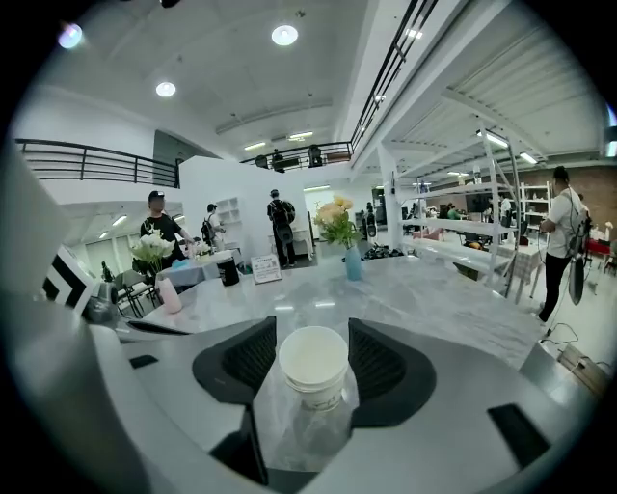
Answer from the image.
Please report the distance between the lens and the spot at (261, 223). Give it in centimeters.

361.5 centimeters.

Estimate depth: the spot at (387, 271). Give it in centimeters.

53.3 centimeters.

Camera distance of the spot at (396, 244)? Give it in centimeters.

277.9 centimeters.

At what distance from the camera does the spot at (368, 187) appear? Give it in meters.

5.151 meters.

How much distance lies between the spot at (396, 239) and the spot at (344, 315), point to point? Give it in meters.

2.957 meters.

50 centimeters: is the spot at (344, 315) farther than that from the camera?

No.

